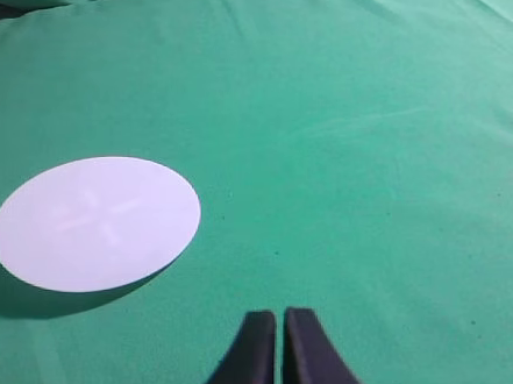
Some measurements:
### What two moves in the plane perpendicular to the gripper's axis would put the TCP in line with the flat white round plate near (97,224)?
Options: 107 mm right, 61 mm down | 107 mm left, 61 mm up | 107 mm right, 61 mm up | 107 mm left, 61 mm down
107 mm left, 61 mm down

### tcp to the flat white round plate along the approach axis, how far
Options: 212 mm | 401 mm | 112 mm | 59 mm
212 mm

